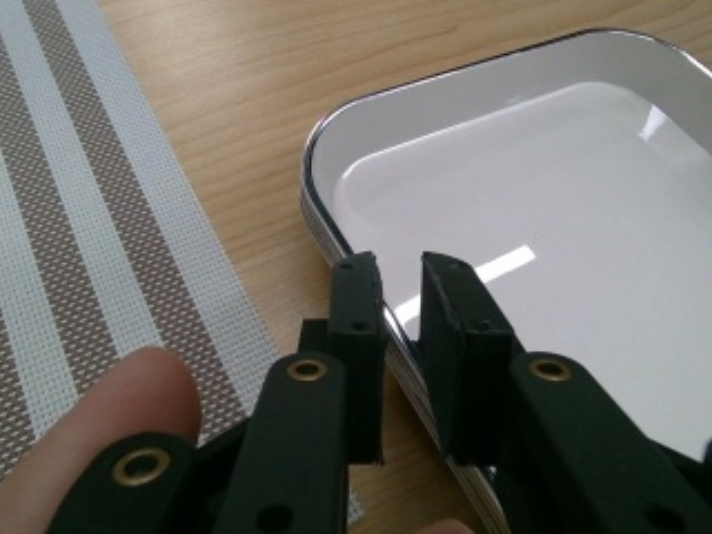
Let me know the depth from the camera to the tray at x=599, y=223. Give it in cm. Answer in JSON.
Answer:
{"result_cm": 15.8}
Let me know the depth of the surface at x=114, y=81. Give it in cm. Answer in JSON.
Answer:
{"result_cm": 17.6}
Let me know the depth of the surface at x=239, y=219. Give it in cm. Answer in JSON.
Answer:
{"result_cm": 15.2}
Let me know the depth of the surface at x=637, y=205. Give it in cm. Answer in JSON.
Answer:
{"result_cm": 16.3}
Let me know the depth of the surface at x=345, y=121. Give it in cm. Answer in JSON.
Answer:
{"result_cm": 13.9}
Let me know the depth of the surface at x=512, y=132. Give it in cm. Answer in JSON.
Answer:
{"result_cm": 17.5}
